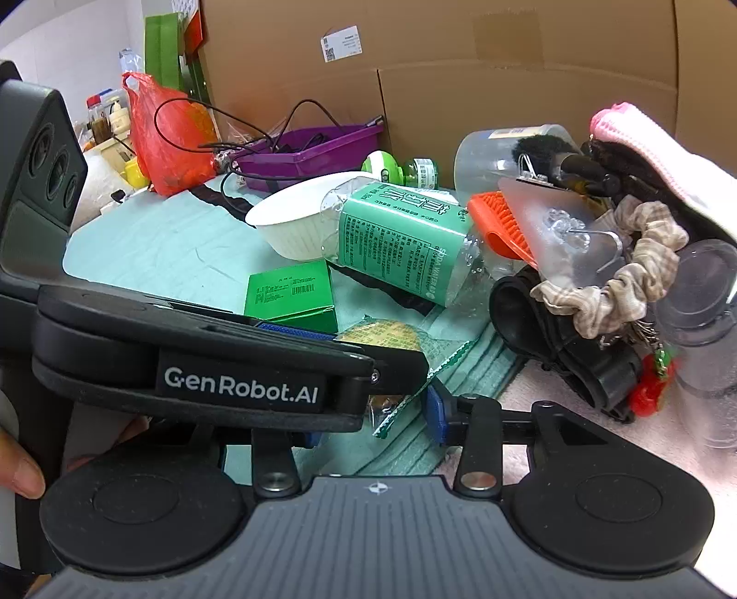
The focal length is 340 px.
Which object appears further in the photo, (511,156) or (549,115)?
(549,115)

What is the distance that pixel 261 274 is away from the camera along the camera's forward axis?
247 millimetres

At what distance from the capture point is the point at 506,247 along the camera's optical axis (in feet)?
0.51

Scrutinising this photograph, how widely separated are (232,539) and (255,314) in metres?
0.18

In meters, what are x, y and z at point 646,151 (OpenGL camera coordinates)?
(0.112, 0.062, -0.103)

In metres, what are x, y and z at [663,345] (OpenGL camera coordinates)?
(0.112, -0.018, -0.100)

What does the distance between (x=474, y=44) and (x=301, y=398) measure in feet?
1.17

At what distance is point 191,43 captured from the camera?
64.5 centimetres

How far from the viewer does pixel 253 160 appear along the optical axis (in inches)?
16.66

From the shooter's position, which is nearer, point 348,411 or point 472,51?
point 348,411

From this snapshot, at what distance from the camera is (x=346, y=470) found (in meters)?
0.14

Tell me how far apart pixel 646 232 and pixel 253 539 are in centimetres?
15.2

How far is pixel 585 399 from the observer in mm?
139

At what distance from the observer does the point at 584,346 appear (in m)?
0.13

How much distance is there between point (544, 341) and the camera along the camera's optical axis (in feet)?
0.50

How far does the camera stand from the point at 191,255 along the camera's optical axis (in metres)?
0.34

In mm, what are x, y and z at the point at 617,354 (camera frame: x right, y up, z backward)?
(95, -22, -113)

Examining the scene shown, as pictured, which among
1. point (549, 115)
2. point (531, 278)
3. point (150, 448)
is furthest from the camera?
point (549, 115)

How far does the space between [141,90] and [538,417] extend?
2.468ft

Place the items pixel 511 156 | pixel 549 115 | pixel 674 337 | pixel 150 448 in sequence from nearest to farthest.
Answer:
pixel 150 448 < pixel 674 337 < pixel 511 156 < pixel 549 115

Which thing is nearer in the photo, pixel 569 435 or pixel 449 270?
pixel 569 435

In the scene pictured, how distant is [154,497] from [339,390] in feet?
0.15

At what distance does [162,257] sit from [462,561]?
1.412 ft
